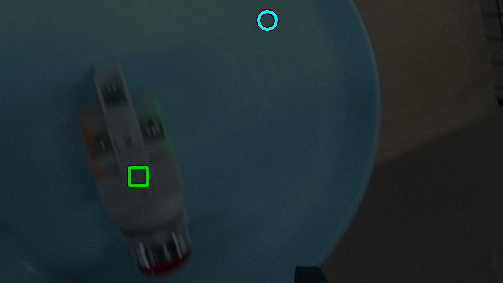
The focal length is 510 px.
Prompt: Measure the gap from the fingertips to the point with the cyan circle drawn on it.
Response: 11.7 cm

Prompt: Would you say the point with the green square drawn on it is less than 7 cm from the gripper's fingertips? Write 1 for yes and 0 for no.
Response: 1

